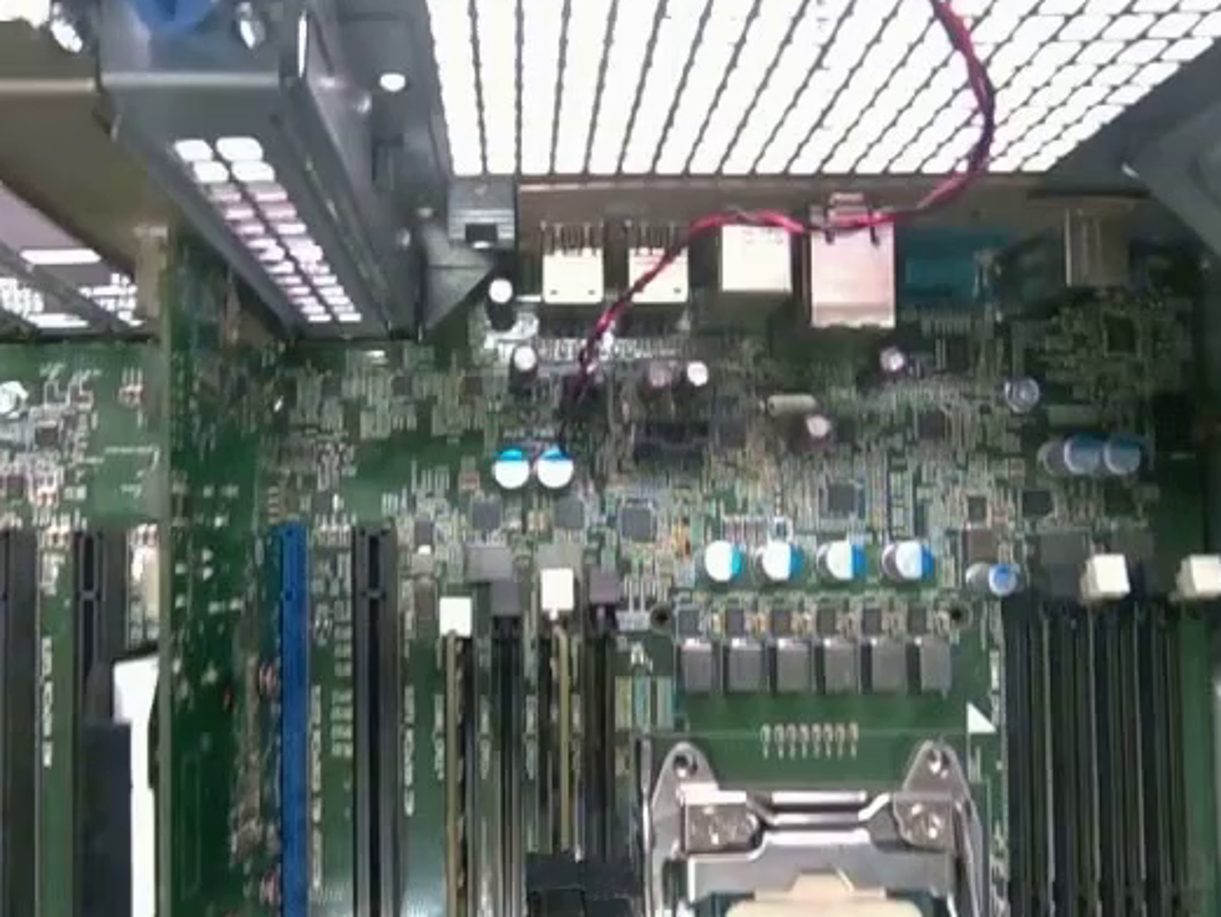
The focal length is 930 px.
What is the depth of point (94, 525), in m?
0.207
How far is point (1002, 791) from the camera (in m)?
0.205
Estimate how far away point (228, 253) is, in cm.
15.2
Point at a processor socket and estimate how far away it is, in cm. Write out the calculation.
Position in the image: (826, 890)
Edge pixels: (649, 878), (985, 878)
Apparent size = 985 − 649 = 336 px
Actual size ≈ 7.5 cm
Distance = focal length × actual size / apparent size = 930 × 7.5 / 336 = 20.8 cm
